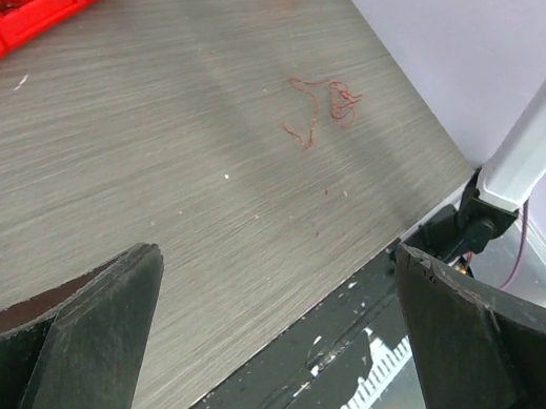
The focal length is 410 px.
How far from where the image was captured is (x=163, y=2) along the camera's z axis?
0.588m

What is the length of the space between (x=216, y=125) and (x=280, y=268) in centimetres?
20.2

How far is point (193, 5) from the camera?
61.6cm

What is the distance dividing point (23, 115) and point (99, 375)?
0.409m

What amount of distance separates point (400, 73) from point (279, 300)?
0.579 metres

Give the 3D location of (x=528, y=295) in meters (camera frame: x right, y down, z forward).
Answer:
(0.454, 0.163, 0.713)

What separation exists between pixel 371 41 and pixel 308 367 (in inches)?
25.74

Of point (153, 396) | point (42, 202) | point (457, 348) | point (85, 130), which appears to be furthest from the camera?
point (85, 130)

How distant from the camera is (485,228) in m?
0.521

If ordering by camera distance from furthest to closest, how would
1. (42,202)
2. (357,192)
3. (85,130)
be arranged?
(357,192) > (85,130) > (42,202)

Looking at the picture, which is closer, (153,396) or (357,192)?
(153,396)

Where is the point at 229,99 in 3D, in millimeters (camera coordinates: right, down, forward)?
(-59, -145, 569)

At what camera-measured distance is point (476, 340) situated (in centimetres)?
8.6

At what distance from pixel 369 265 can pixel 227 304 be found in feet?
0.716

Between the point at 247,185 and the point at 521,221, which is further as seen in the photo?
the point at 521,221

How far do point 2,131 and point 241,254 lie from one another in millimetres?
270

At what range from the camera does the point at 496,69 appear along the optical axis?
0.756 metres

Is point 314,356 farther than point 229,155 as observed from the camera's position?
No

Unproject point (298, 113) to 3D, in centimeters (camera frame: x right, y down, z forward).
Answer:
(3.9, -13.9, 62.5)

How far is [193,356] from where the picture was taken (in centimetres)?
40.2

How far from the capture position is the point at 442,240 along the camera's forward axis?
59.2 cm

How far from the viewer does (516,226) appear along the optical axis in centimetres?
79.2

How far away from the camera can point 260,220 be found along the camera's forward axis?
50.9 cm
